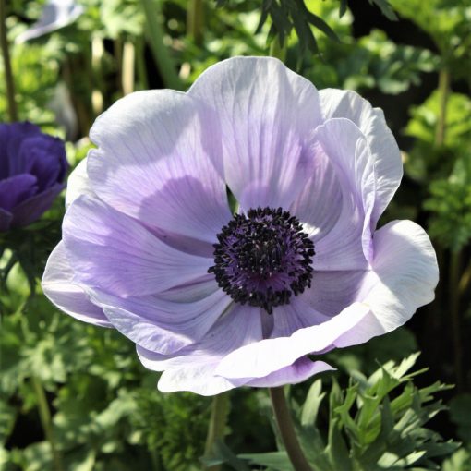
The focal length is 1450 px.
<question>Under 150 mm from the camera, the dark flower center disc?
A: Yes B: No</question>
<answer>B</answer>
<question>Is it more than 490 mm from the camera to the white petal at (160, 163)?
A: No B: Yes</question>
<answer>A</answer>
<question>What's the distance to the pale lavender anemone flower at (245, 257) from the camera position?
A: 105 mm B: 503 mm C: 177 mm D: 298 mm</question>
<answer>D</answer>
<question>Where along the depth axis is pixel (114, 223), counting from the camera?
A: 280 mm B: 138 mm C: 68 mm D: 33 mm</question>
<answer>A</answer>
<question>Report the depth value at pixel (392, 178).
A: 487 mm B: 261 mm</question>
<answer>B</answer>
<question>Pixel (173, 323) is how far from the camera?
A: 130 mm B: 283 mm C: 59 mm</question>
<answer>B</answer>
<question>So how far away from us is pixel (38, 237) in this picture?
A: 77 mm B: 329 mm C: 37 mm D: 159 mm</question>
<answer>B</answer>
